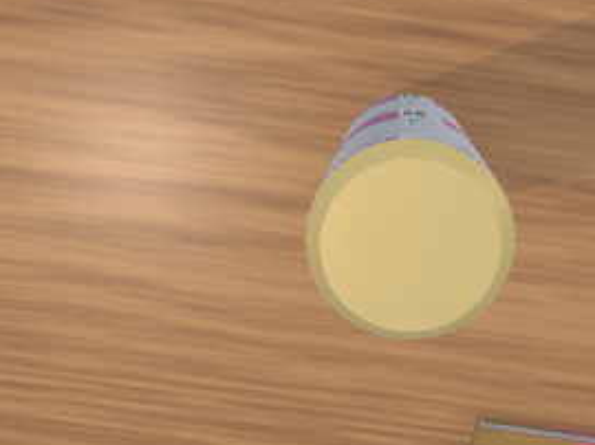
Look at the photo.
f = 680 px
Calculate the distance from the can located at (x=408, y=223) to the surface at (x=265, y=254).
15.7 centimeters.
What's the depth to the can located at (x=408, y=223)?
16.5 centimeters.
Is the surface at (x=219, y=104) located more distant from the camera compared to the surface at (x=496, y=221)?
Yes.
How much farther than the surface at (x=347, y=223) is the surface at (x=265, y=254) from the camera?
14.8 centimeters.
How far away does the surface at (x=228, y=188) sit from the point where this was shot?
31.0 centimeters.
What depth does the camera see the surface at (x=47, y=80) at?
30.8 centimeters.
